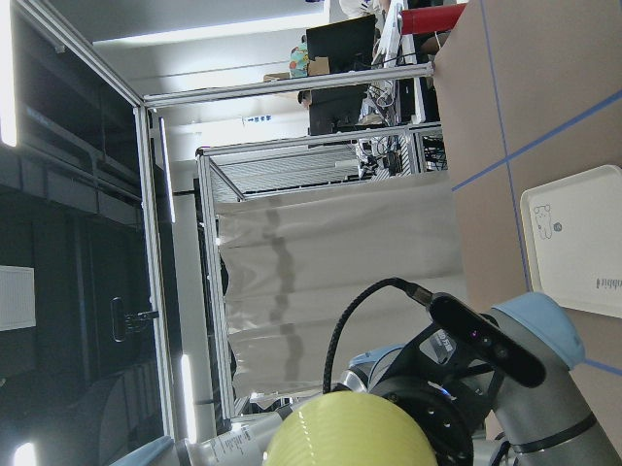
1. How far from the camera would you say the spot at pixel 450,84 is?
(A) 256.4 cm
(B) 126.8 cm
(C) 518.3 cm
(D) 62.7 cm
(B) 126.8 cm
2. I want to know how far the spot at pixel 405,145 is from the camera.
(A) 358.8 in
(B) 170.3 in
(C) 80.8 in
(C) 80.8 in
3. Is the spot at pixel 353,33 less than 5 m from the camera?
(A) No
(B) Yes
(B) Yes
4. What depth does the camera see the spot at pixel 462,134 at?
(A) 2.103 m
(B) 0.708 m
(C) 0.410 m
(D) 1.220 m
(D) 1.220 m
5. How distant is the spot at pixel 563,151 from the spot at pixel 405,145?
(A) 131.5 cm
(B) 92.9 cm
(A) 131.5 cm
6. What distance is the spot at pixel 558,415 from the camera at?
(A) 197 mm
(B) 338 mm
(B) 338 mm
